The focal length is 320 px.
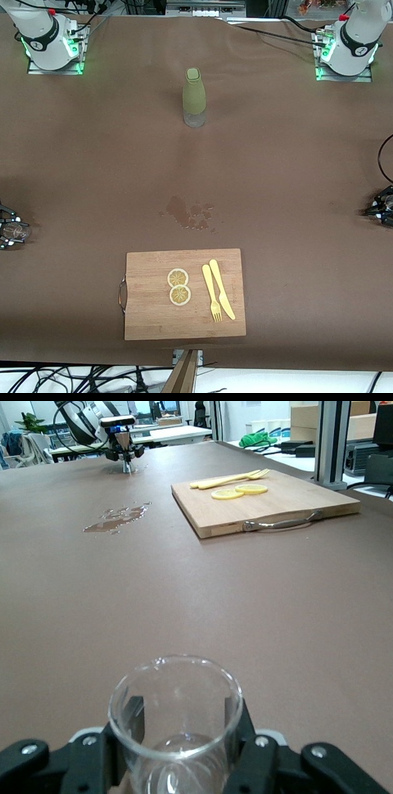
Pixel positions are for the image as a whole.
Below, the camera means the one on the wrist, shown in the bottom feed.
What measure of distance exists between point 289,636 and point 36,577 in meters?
0.303

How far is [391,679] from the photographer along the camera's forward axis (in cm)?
18.5

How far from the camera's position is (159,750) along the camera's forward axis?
0.526ft

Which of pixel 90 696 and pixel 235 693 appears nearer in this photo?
pixel 235 693

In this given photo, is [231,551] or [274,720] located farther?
[231,551]

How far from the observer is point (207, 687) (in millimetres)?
154

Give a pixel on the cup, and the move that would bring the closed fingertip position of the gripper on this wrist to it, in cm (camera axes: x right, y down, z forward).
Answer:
(175,724), offset (-0.6, 0.6, 0.1)

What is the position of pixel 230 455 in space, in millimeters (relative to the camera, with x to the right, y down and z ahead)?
(122, -505, 1120)

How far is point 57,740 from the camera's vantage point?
178 millimetres

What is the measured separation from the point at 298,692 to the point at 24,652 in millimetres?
208

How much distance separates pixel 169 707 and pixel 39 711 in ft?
0.302

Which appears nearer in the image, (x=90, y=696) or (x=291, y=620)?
(x=90, y=696)

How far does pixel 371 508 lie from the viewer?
0.459 m

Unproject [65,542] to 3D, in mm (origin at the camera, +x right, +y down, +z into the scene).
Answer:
(-196, -82, 481)

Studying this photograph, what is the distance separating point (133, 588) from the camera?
326mm

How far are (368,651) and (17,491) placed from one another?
106.1 cm

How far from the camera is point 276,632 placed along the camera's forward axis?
23.6 centimetres

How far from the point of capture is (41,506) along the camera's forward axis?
0.739m
